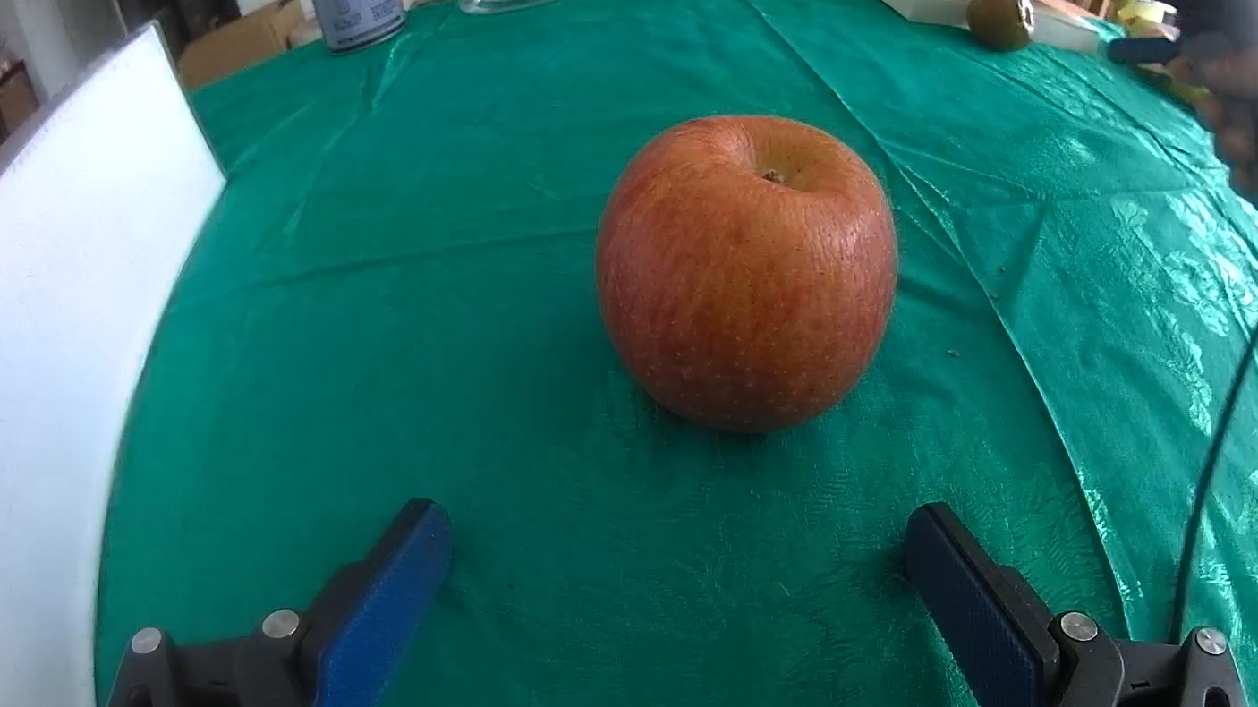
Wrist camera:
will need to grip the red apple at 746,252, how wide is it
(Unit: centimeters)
6 cm.
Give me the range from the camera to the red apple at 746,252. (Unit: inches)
3 in.
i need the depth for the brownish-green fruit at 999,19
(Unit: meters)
0.26 m.
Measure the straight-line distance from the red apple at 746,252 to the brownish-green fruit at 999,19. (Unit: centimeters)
33 cm.
